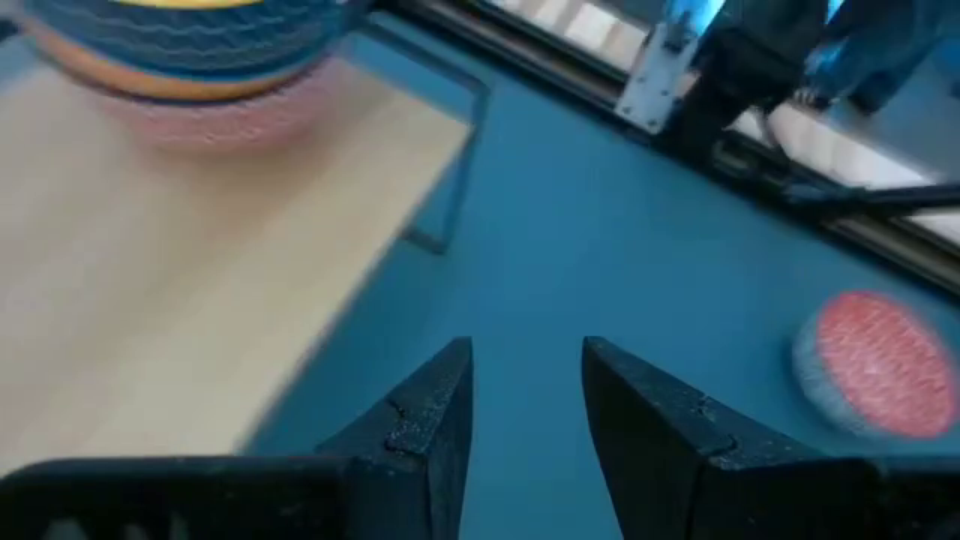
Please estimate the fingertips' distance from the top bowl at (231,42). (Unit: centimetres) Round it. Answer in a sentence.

Distance from the claw tips to the top bowl at (231,42) is estimated at 16 cm.

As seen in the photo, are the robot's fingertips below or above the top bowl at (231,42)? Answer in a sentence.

The robot's fingertips appear below the top bowl at (231,42) in the photo.

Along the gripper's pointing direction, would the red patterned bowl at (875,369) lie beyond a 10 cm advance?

yes

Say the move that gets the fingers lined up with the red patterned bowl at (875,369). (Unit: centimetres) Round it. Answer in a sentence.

For the TCP to aim directly at the red patterned bowl at (875,369), the required in-plane correction is 31 cm to the right and 15 cm down.

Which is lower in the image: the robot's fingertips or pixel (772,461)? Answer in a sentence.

In the image, pixel (772,461) appears lower than the robot's fingertips.

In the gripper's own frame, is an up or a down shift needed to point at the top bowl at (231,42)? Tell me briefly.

The gripper should go up.

